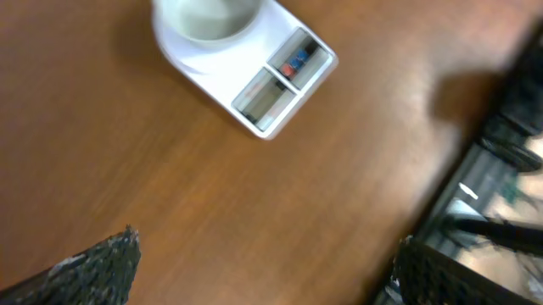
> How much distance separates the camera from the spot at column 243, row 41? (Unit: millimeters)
336
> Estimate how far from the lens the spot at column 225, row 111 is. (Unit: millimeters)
368
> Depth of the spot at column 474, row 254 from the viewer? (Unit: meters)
0.354
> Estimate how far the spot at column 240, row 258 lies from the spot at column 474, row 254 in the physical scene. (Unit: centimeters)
30.3
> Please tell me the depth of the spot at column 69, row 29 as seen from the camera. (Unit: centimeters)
37.0
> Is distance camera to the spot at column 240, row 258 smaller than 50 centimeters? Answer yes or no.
yes
